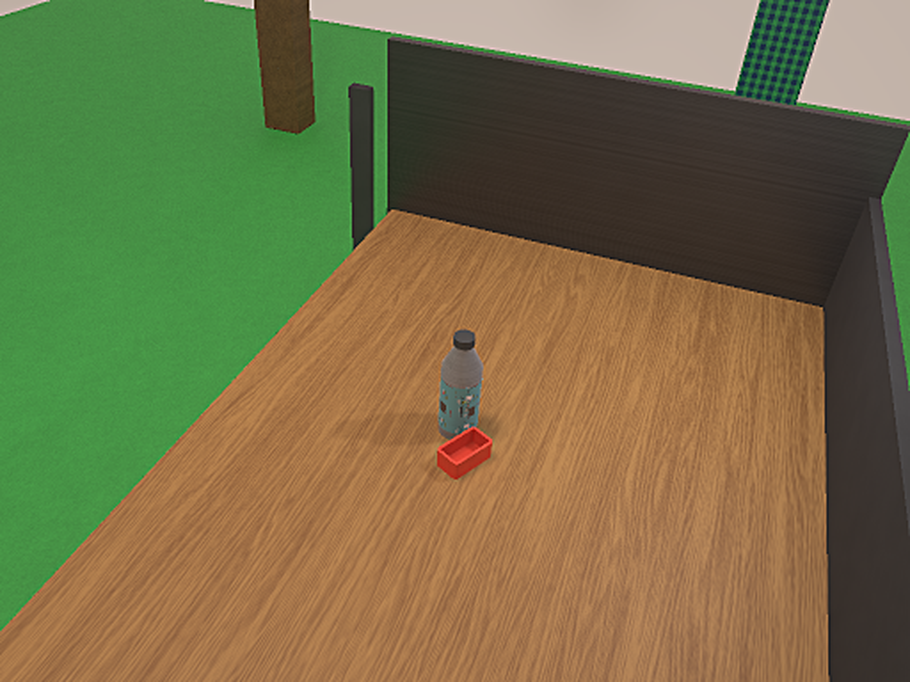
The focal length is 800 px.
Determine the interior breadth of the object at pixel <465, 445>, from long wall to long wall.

About 3.3 centimetres.

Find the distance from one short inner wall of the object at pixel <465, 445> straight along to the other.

About 6.5 centimetres.

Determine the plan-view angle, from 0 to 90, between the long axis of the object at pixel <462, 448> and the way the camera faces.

About 45°.

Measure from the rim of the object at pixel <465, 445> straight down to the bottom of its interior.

About 2.5 centimetres.

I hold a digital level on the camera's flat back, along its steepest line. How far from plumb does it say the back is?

About 37°.

